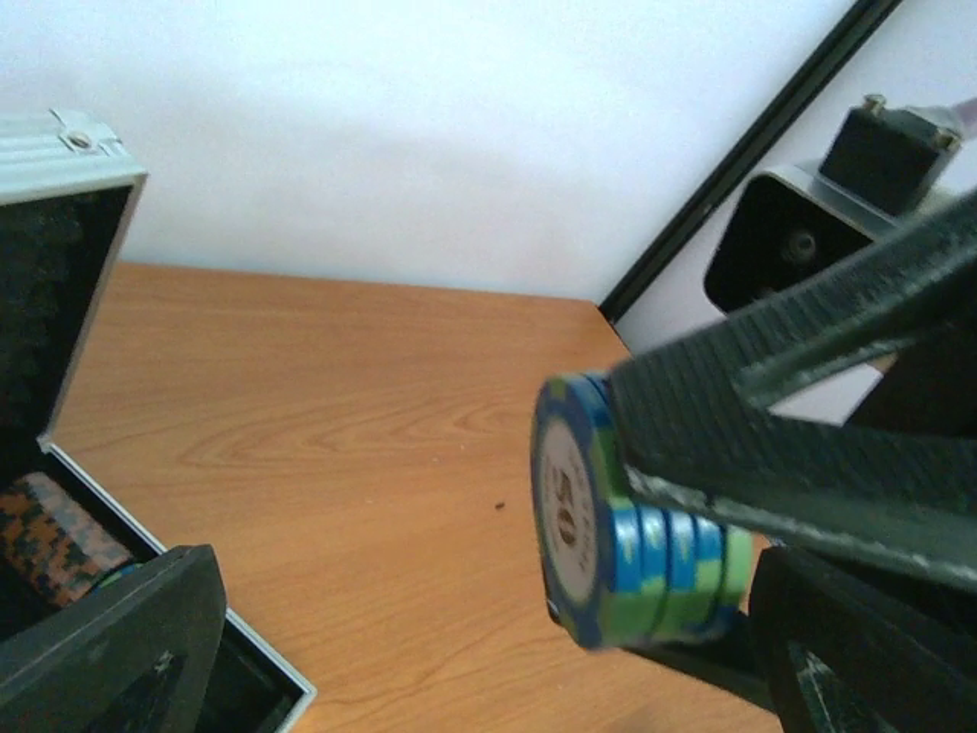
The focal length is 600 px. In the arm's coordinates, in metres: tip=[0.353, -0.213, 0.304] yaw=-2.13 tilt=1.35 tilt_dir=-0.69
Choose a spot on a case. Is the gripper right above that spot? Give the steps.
Case: at (72, 182)
Spot straight below the gripper: (487, 584)
Offset right in the picture: about -0.122 m
Offset up in the picture: about 0.133 m
Picture right, in the arm's axes = (cos(yaw), sin(yaw)) = (cos(-2.13), sin(-2.13)) = (-0.531, -0.848)
Picture up, in the arm's axes = (-sin(yaw), cos(yaw)) = (0.848, -0.531)
Move = offset right * picture right + offset up * picture up = -0.122 * (-0.531, -0.848) + 0.133 * (0.848, -0.531) = (0.178, 0.033) m
Goal = tip + move = (0.353, -0.213) + (0.178, 0.033) = (0.531, -0.180) m
Length of the move = sqrt(0.178^2 + 0.033^2) = 0.181 m
Lined up (within 0.02 m)? 0.181 >= 0.02, so no
